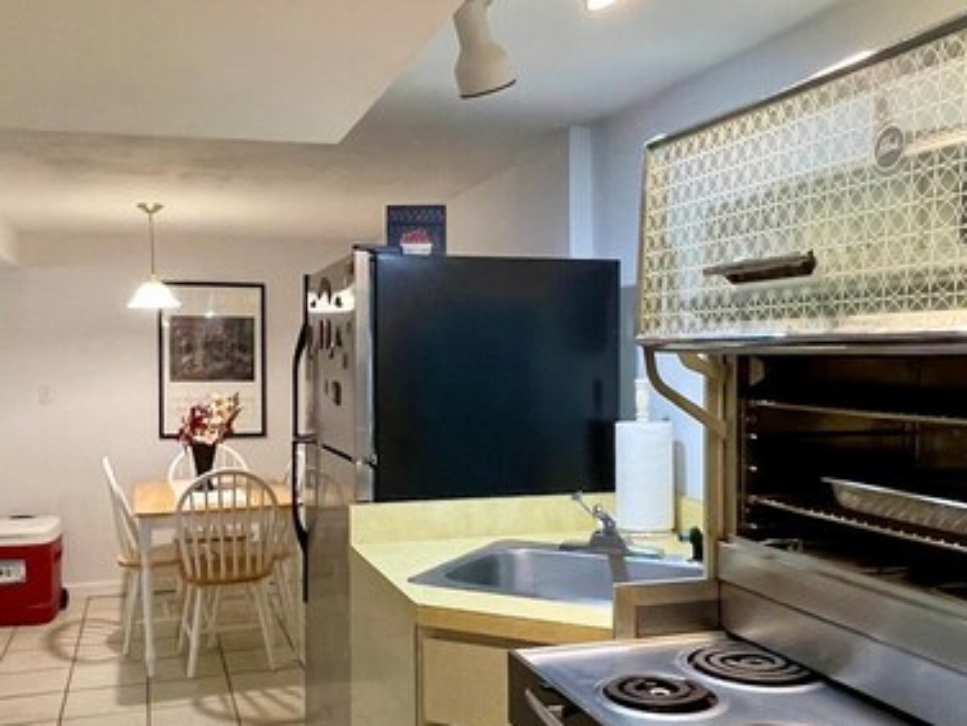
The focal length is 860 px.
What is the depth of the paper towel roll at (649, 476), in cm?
248.2
